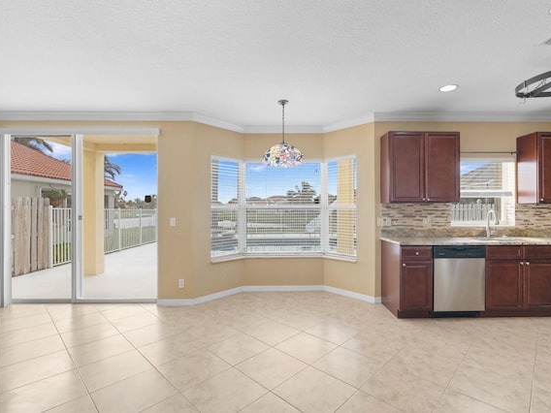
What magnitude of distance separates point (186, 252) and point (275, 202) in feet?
5.16

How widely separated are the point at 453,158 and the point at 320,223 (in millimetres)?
2099

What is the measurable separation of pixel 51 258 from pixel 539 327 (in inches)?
258

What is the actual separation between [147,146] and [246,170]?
64.5 inches

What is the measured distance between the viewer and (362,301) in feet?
13.5

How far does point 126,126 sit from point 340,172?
3.23 metres

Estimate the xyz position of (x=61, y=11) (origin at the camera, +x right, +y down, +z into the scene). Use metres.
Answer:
(-1.43, -1.31, 1.92)

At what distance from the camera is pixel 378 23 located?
6.65 ft

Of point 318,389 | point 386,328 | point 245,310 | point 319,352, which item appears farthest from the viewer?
point 245,310

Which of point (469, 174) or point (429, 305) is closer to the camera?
point (429, 305)

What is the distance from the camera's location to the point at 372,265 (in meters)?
4.04

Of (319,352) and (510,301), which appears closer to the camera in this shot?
(319,352)

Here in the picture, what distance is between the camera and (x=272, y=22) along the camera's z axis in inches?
79.6

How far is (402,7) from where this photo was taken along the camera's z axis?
6.08 ft

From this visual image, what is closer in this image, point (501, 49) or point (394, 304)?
point (501, 49)

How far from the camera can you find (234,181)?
460 centimetres

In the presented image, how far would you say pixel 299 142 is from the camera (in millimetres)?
4613

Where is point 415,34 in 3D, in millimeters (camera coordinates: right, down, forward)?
(1080, -1324, 2144)

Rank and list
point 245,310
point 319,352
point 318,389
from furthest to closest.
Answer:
point 245,310 → point 319,352 → point 318,389

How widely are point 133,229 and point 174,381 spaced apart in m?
3.08

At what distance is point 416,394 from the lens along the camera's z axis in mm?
2033

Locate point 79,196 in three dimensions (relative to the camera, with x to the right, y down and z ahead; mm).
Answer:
(-2808, -145, 4110)

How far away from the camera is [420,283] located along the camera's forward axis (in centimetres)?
342
